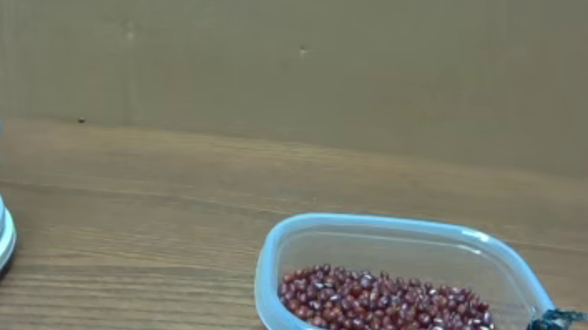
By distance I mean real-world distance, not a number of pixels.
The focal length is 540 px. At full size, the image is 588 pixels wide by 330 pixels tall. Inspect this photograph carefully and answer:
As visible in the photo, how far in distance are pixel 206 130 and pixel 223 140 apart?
0.024 metres

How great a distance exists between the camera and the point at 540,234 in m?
0.508

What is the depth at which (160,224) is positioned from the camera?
1.491ft

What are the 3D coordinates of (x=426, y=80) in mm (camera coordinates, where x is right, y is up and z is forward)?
(142, 92, 594)

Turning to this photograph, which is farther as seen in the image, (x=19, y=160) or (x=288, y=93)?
(x=288, y=93)

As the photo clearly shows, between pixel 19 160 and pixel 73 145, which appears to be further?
pixel 73 145

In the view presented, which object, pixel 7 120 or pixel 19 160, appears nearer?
pixel 19 160

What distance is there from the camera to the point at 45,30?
1.905 feet

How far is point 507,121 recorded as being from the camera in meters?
0.614

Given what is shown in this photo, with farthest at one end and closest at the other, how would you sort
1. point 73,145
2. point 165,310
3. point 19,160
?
1. point 73,145
2. point 19,160
3. point 165,310

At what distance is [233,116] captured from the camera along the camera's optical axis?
621mm

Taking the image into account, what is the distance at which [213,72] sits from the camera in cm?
59.7

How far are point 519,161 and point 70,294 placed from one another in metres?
0.501

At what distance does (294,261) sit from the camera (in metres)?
0.347

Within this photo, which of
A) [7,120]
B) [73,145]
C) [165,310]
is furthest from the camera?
[7,120]

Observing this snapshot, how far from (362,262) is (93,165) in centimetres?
31.1

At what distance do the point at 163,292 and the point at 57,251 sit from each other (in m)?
0.097

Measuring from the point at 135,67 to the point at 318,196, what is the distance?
0.844 ft

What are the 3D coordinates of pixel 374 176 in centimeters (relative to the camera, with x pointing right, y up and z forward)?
(8.4, -1.2, 58.0)

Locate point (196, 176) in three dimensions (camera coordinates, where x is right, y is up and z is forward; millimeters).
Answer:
(-98, -11, 538)

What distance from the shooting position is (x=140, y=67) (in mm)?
598

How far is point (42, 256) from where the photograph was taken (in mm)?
398

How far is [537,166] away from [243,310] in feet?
1.384
